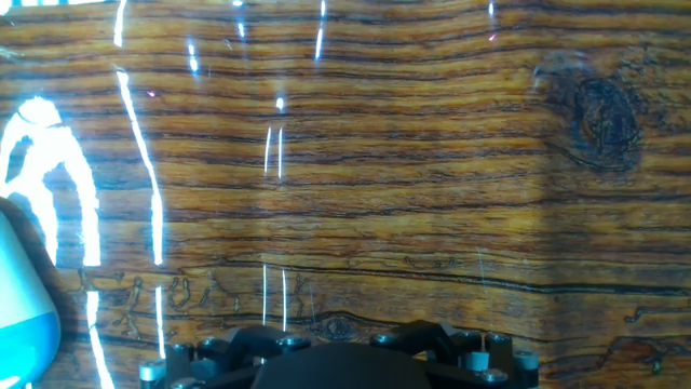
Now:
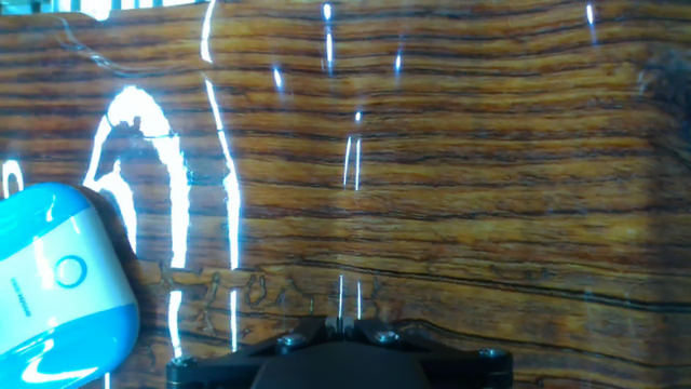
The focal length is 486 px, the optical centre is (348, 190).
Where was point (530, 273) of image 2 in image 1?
[440, 263]
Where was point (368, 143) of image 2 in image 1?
[288, 144]
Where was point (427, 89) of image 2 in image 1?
[343, 92]
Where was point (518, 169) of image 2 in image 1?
[428, 167]
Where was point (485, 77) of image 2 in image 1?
[397, 80]
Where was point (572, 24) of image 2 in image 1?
[475, 31]
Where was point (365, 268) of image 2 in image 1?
[288, 266]
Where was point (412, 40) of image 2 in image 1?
[328, 44]
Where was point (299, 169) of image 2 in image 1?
[220, 171]
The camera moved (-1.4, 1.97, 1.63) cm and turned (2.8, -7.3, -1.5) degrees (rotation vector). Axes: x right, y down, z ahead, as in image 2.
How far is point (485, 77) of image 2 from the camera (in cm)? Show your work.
In image 1: (397, 80)
Lens distortion: small
Corrected for the turn = (397, 80) rotated by (-2.8, 7.3, 1.5) degrees = (463, 105)
Parallax in y = 105 - 77 = 28 px
Pixels from centre = 105 - 190 = -85 px
Depth = (focal length · move down - pixels from centre · move ahead) / parallax = (486 · 1.97 - (-85) · 1.63) / 28 = (957.42 - (-138.55)) / 28 = 1095.97 / 28 = 39.1 cm
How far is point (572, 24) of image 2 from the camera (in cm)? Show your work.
In image 1: (475, 31)
Lens distortion: small
Corrected for the turn = (475, 31) rotated by (-2.8, 7.3, 1.5) degrees = (545, 55)
Parallax in y = 55 - 24 = 31 px
Pixels from centre = 55 - 190 = -135 px
Depth = (focal length · move down - pixels from centre · move ahead) / parallax = (486 · 1.97 - (-135) · 1.63) / 31 = (957.42 - (-220.05)) / 31 = 1177.47 / 31 = 38.0 cm
